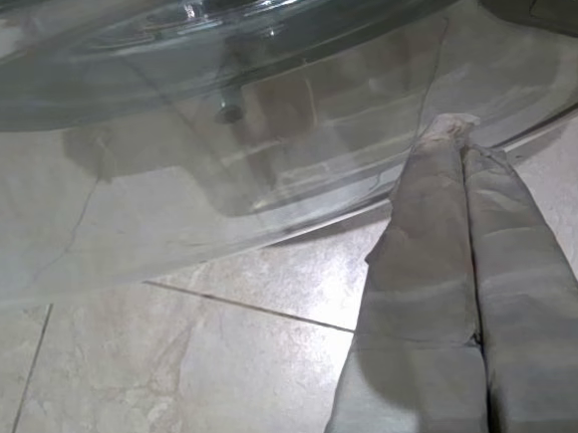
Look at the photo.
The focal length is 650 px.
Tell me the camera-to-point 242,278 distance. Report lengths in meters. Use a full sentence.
The estimated depth of point 242,278 from the camera is 0.734 m.
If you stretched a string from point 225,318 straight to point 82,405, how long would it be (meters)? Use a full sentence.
A string stretched from point 225,318 to point 82,405 would measure 0.178 m.
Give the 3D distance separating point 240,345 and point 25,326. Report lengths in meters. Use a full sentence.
From point 240,345 to point 25,326 it is 0.236 m.
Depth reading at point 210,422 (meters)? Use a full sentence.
From the lens, point 210,422 is about 0.725 m away.
